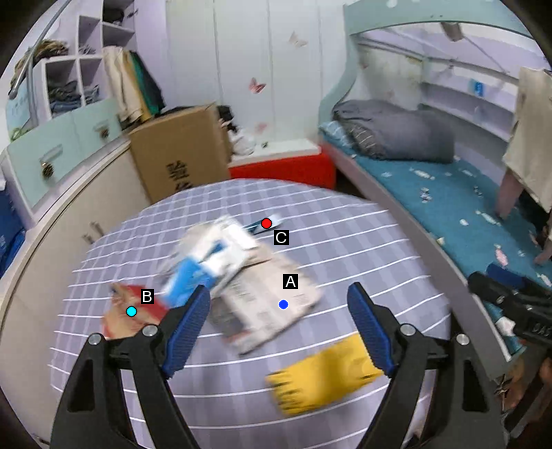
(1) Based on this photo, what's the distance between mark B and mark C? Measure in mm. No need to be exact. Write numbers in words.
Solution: Two hundred twenty-three millimetres
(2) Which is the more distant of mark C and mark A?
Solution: Mark C
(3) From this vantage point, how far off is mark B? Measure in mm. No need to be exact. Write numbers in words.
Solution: One hundred fifty-eight millimetres
